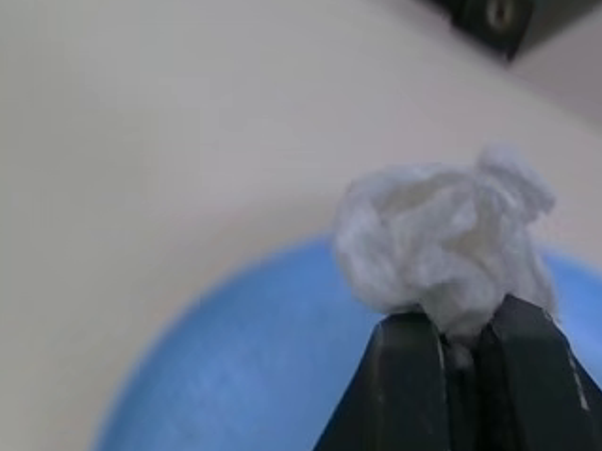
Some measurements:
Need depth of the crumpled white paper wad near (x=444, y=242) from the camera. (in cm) Maybe 9.0 centimetres.
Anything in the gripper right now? Yes, the dark jaws are pinching a crumpled, white, tissue-like wad.
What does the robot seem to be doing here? Picking up or placing something at a blue round object
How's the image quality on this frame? It's soft and blurry overall, especially in the background.
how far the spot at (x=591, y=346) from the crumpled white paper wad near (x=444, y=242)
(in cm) Straight line: 18.7 centimetres.
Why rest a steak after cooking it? So the juices redistribute
